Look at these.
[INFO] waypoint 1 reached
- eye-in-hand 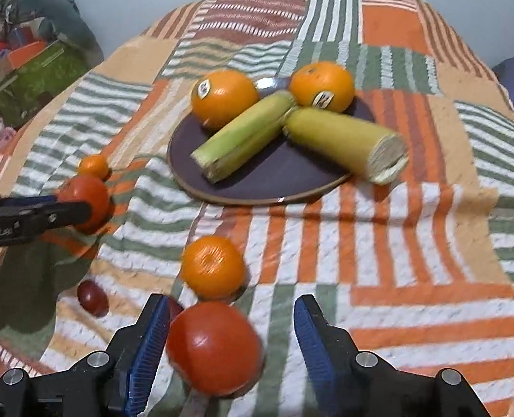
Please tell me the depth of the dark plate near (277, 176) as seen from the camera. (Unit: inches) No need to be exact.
9 in

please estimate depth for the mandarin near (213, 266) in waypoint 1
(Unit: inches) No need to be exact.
6 in

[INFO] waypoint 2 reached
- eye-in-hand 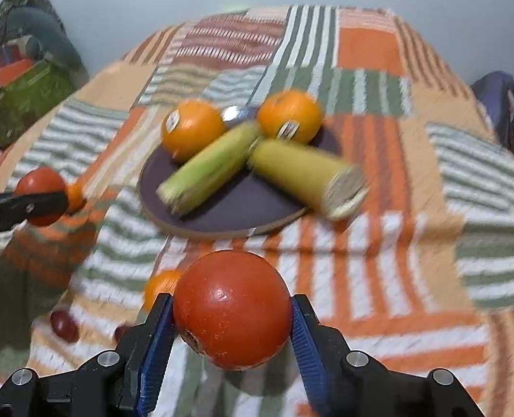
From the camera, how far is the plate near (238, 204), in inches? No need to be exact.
10 in

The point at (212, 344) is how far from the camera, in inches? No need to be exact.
4 in

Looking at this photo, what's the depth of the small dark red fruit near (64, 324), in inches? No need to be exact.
6 in

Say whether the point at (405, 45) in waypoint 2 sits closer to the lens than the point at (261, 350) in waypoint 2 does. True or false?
false

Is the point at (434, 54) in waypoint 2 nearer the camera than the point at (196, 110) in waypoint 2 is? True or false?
false

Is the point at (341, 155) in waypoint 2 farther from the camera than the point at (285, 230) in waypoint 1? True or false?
true

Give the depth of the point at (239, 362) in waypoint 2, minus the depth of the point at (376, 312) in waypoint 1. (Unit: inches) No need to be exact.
-2 in

